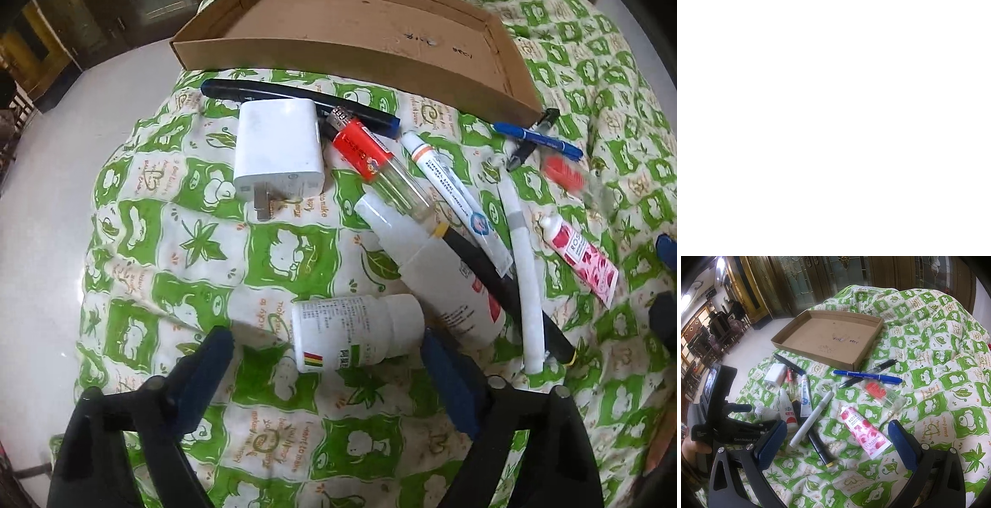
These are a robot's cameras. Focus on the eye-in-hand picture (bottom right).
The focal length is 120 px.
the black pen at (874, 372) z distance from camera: 23.9 centimeters
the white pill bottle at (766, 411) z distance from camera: 21.1 centimeters
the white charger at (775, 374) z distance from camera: 26.1 centimeters
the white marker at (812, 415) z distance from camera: 20.3 centimeters
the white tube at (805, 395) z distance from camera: 23.1 centimeters
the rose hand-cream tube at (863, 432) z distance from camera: 17.1 centimeters
